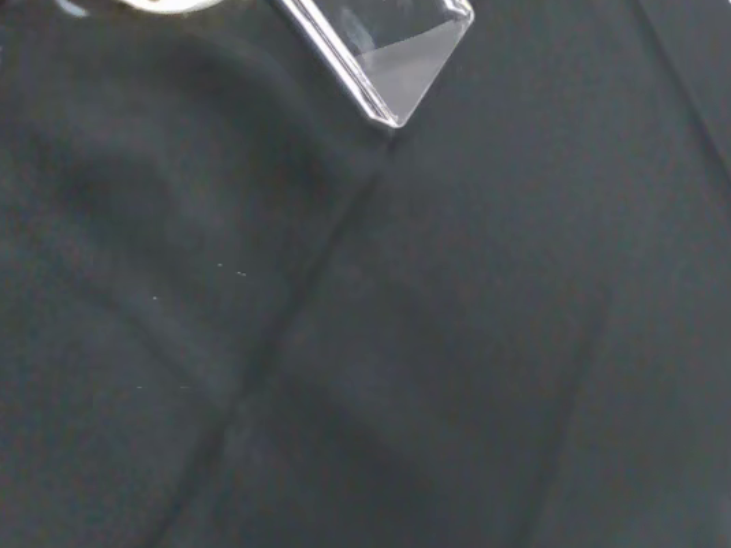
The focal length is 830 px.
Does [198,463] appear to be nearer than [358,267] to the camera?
Yes

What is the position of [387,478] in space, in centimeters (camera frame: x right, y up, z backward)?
(1.1, -10.2, -41.4)

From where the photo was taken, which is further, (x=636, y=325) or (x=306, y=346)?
(x=636, y=325)

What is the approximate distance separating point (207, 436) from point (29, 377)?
0.078 meters

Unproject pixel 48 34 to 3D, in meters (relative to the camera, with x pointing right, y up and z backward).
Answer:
(-0.115, 0.087, -0.306)

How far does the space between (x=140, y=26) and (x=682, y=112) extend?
451 mm

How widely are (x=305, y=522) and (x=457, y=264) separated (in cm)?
16.1

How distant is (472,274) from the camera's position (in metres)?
0.465

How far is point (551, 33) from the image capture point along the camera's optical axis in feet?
1.722

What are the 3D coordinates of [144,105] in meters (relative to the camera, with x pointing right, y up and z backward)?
(-0.087, 0.067, -0.331)

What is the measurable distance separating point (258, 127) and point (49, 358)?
0.440ft

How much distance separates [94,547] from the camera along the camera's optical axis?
1.018ft

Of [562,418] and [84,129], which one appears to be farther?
[562,418]

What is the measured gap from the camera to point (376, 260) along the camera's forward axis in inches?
16.31

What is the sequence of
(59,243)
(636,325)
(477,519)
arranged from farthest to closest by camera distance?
(636,325), (477,519), (59,243)

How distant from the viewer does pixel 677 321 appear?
0.622 metres

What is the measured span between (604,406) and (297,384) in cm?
25.8

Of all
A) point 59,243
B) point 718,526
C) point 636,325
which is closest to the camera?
point 59,243

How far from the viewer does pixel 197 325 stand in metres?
0.343

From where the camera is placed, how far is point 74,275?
0.309 m

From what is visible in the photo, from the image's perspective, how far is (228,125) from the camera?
358 millimetres

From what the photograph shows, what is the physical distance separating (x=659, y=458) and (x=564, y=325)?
146 mm

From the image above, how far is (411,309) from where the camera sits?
43.0cm
